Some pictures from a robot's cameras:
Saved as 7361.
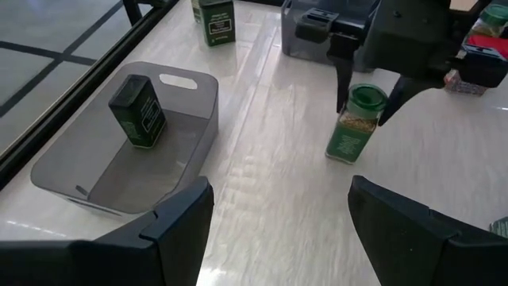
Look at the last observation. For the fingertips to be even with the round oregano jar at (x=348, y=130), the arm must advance 21 centimeters.
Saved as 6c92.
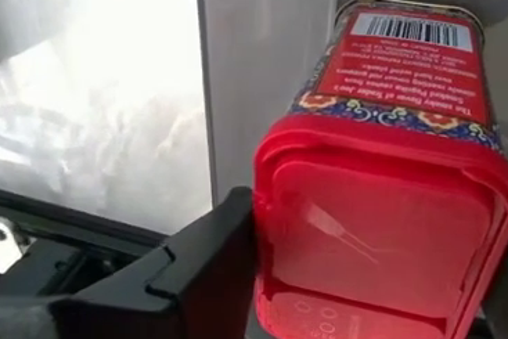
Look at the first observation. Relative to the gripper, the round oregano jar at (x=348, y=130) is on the right.
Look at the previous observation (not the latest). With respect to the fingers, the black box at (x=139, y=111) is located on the left.
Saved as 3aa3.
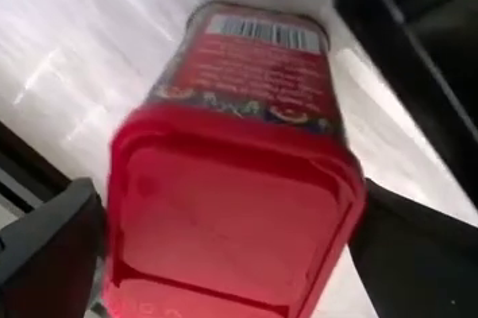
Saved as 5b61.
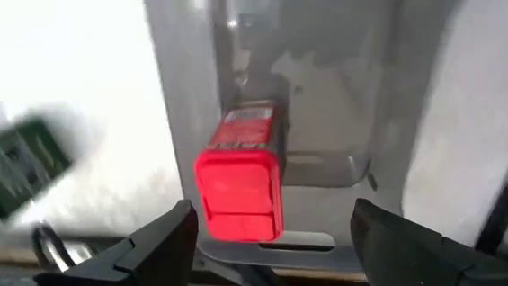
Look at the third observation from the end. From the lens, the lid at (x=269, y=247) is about 9 centimeters away.
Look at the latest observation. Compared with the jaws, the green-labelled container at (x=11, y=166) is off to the left.
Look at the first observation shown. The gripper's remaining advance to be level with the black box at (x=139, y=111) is 25 centimeters.
